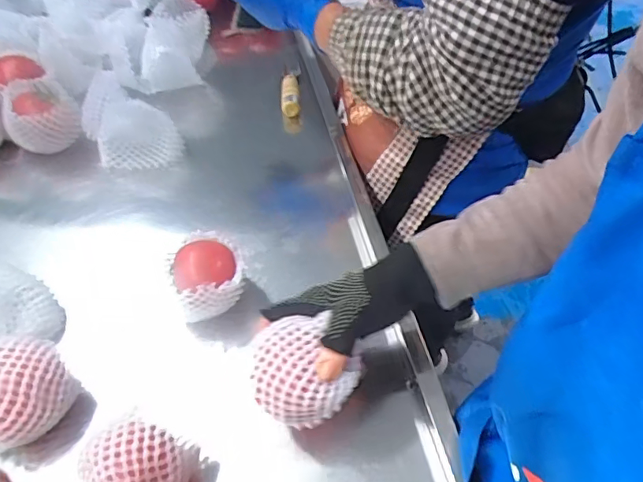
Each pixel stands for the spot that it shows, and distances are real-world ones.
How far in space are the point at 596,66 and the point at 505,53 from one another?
0.362m

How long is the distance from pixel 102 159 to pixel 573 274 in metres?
0.612

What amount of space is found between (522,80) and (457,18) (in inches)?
3.32

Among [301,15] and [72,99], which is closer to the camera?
[301,15]

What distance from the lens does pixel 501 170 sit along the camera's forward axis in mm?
655

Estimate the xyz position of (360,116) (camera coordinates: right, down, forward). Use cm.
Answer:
(5.2, -16.3, 65.1)

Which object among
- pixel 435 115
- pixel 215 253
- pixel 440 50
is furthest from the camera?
pixel 215 253

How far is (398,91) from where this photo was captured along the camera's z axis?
469mm

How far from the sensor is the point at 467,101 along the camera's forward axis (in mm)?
444

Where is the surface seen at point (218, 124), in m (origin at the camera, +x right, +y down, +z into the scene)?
(-0.152, -0.174, 0.763)

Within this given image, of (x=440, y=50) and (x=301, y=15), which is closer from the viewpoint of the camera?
(x=440, y=50)

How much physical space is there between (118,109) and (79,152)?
8.7 centimetres

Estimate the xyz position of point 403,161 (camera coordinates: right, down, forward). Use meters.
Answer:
(0.107, -0.102, 0.641)

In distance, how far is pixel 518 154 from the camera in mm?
654

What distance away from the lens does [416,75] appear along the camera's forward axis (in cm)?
44.6

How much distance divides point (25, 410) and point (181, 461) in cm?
13.3

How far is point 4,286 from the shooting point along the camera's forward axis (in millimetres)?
492

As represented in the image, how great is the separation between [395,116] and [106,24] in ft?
1.588

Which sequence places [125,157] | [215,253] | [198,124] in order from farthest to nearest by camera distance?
[198,124] → [125,157] → [215,253]

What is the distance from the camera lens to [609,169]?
0.203 metres

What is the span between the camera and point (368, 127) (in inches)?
25.42

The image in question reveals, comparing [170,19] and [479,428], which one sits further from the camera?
[170,19]

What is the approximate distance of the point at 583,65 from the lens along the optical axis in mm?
667
